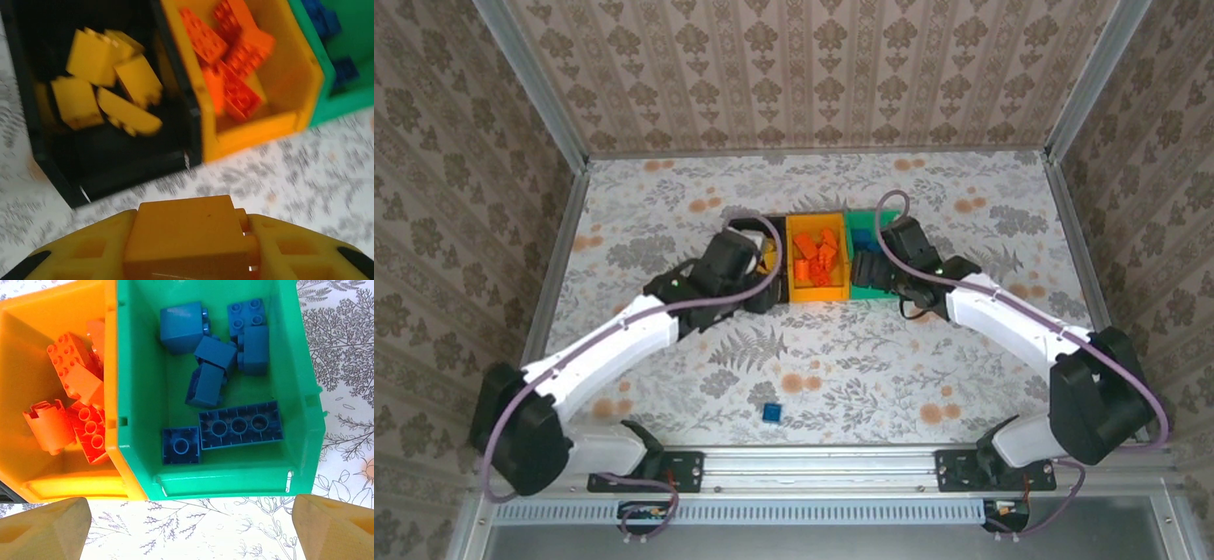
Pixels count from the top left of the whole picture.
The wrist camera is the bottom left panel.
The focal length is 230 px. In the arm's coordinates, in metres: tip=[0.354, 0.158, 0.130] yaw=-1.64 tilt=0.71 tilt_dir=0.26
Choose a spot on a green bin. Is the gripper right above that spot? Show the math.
Green bin: at (222, 486)
Going straight down, the gripper lands at: (218, 491)
Offset right in the image ~ 0.004 m
Offset up in the image ~ 0.003 m
Image right, in the arm's axes = (cos(yaw), sin(yaw)) = (cos(-1.64), sin(-1.64)) = (-0.069, -0.998)
Image up, in the arm's axes = (-sin(yaw), cos(yaw)) = (0.998, -0.069)
Move = offset right * image right + offset up * image up = 0.004 * (-0.069, -0.998) + 0.003 * (0.998, -0.069) = (0.003, -0.004) m
New position = tip + move = (0.354, 0.158) + (0.003, -0.004) = (0.357, 0.154) m
Distance to move = sqrt(0.003**2 + (-0.004)**2) = 0.005 m
Lined up (within 0.02 m)? 0.005 < 0.02, so yes
